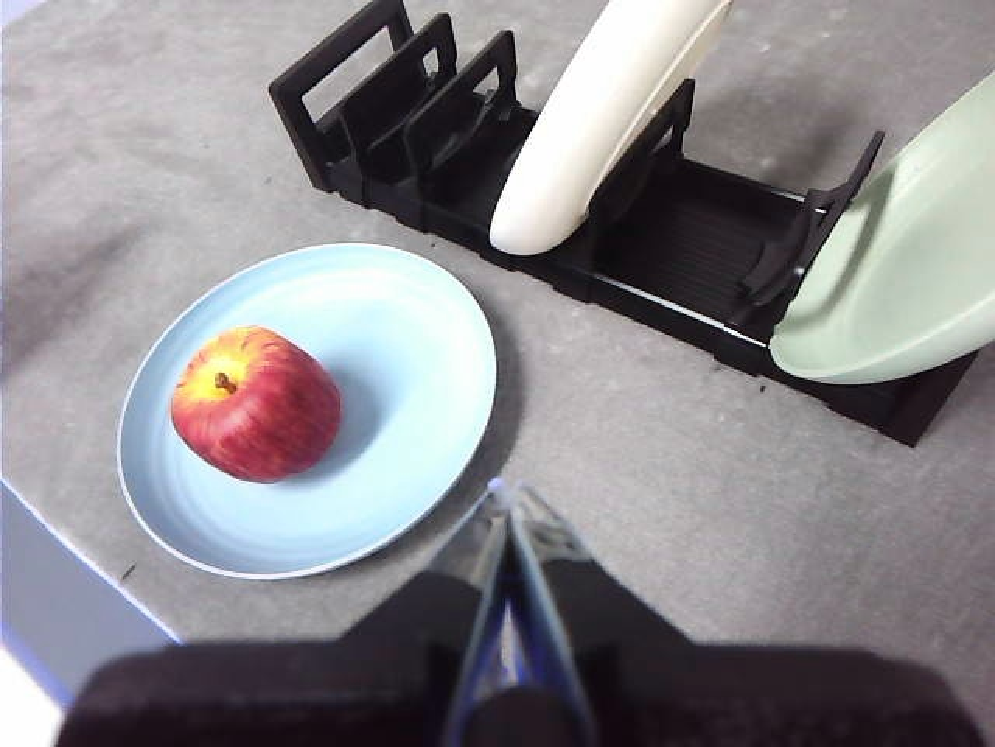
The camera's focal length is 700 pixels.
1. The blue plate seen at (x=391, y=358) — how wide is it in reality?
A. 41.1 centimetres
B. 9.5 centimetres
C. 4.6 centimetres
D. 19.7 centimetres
D. 19.7 centimetres
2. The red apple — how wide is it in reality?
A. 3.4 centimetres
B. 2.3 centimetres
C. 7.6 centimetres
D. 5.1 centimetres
C. 7.6 centimetres
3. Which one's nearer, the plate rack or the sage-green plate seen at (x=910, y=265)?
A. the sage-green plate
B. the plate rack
A. the sage-green plate
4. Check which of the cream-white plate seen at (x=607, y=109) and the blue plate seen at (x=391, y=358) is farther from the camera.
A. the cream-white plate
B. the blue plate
B. the blue plate
